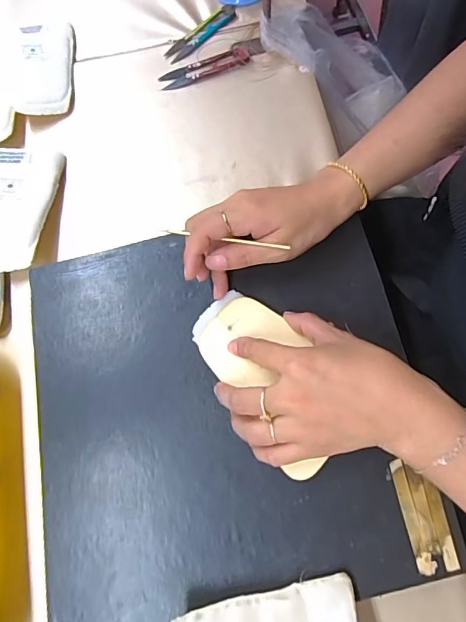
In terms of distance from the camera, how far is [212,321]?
0.384 meters

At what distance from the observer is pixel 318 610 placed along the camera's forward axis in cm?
34.0

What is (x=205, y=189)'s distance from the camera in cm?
44.0

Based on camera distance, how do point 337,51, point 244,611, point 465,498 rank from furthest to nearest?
point 337,51
point 244,611
point 465,498

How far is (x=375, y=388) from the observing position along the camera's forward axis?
0.297 m

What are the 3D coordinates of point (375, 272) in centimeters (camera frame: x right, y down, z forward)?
(12.8, -3.8, 39.2)

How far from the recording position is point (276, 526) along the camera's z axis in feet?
1.193

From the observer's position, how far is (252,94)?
45.3cm

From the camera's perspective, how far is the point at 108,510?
14.74 inches

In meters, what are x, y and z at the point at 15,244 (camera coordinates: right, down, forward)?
(-0.196, -0.065, 0.412)

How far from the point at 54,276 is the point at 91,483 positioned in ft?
0.564

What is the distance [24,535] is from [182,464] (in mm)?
136

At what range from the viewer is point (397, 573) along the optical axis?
35.4 centimetres

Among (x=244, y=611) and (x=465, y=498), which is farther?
(x=244, y=611)

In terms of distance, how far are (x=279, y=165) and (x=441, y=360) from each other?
0.243 m

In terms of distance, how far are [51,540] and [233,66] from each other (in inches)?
18.16

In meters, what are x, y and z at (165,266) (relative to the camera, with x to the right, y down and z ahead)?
(-0.060, -0.045, 0.406)

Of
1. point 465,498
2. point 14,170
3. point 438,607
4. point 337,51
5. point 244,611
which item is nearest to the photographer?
point 465,498

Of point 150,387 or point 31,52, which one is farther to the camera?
point 31,52

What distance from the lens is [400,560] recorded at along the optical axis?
13.94 inches

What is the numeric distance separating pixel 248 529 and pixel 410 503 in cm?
12.4

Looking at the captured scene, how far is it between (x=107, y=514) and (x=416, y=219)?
410 millimetres

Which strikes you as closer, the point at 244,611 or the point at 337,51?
the point at 244,611
